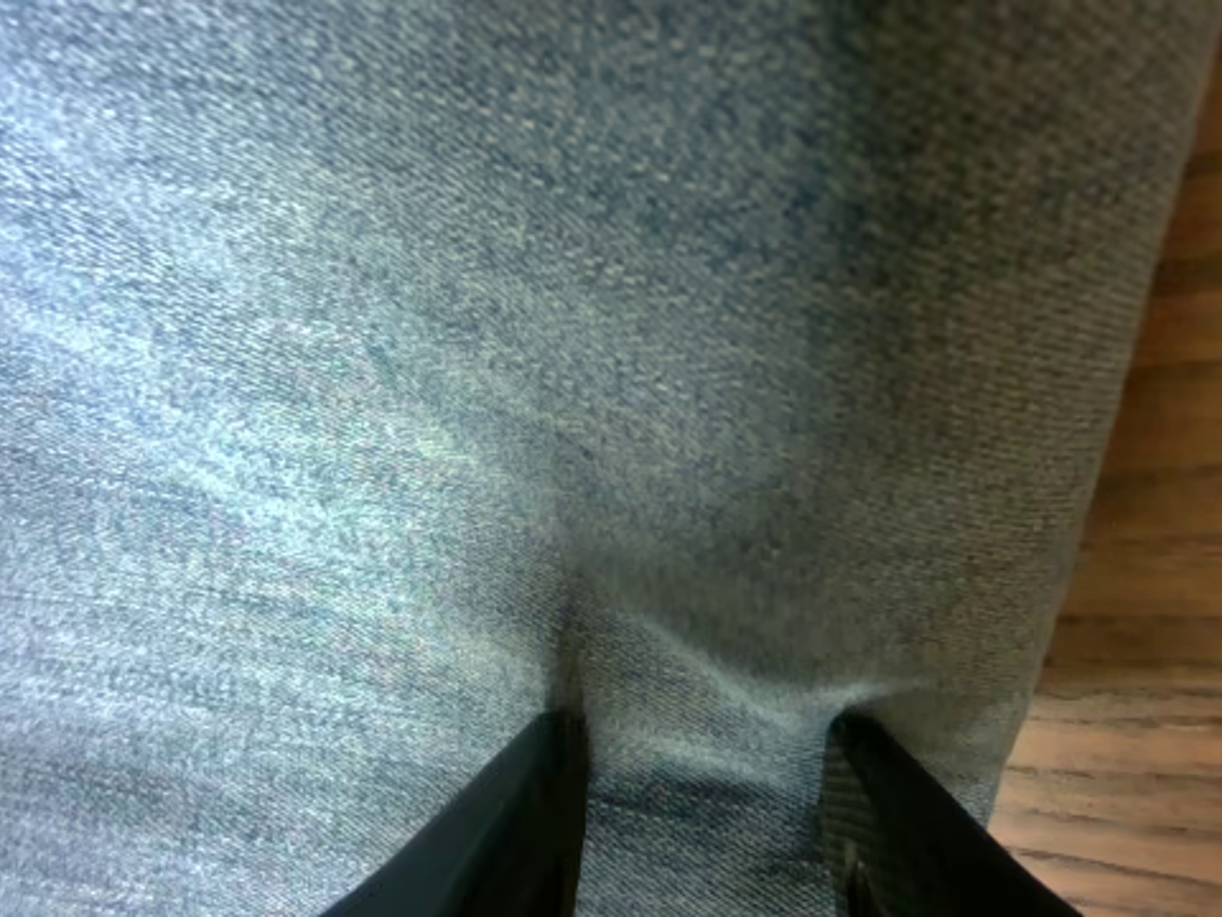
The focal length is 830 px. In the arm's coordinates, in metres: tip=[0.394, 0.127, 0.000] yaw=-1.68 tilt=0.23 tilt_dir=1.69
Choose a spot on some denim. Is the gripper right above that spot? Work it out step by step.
Denim: at (484, 327)
Spot straight below the gripper: (702, 745)
Offset right in the picture: about -0.021 m
Offset up in the picture: about 0.049 m
Picture right, in the arm's axes = (cos(yaw), sin(yaw)) = (cos(-1.68), sin(-1.68)) = (-0.109, -0.994)
Picture up, in the arm's axes = (-sin(yaw), cos(yaw)) = (0.994, -0.109)
Move = offset right * picture right + offset up * picture up = -0.021 * (-0.109, -0.994) + 0.049 * (0.994, -0.109) = (0.051, 0.016) m
New position = tip + move = (0.394, 0.127) + (0.051, 0.016) = (0.445, 0.143) m
Length of the move = sqrt(0.051^2 + 0.016^2) = 0.053 m
Lined up (within 0.02 m)? 0.053 >= 0.02, so no
